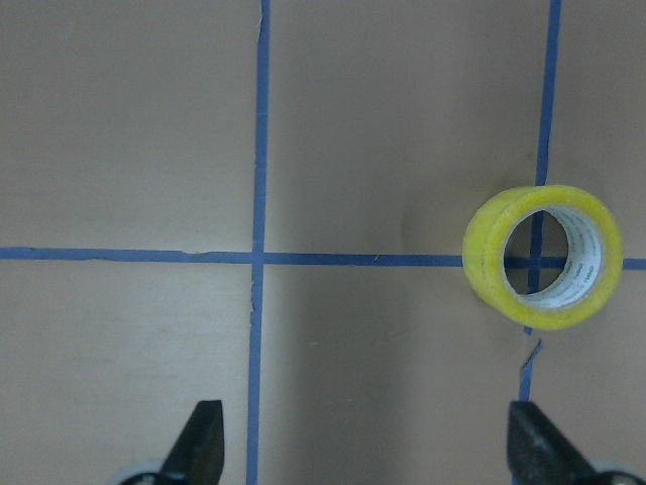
Operator: Alignment to the tape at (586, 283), two components please: lateral and vertical. Reply in plain English.
Robot: Shift 18.0 centimetres to the right and 0.9 centimetres up.
Operator: would 30 centimetres of forward travel leave the gripper short of the tape
True or false?
Robot: False.
